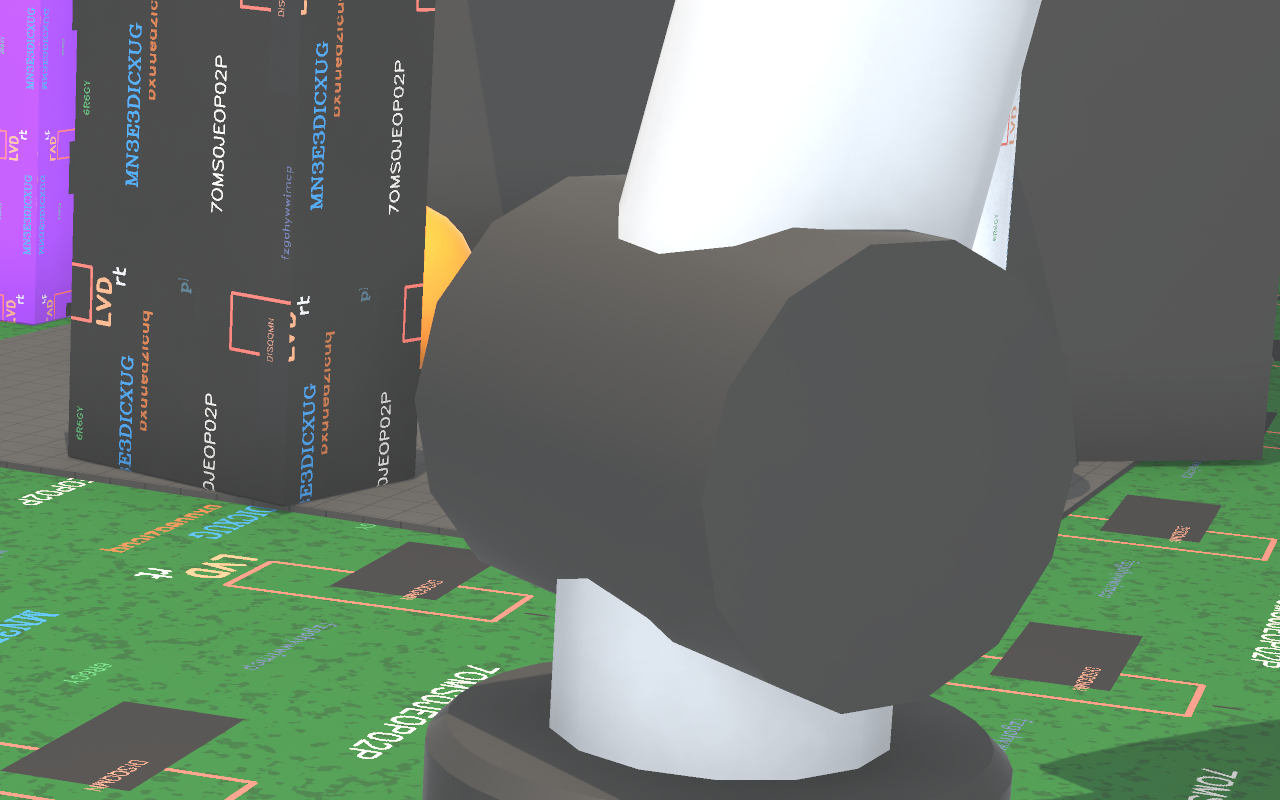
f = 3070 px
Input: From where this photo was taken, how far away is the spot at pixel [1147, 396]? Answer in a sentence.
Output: That's 105cm.
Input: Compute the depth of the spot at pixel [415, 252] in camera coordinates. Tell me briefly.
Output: 94cm, roughly.
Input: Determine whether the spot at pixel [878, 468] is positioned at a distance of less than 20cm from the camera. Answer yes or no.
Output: No.
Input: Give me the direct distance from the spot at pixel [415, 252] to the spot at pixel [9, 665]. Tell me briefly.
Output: 25cm
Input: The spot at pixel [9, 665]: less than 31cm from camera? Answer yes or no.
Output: No.
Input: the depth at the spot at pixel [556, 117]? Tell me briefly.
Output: Approximately 146cm.
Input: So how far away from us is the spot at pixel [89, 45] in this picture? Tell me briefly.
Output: Roughly 94cm from the viewpoint.
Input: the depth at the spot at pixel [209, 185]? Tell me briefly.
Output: Close to 91cm.
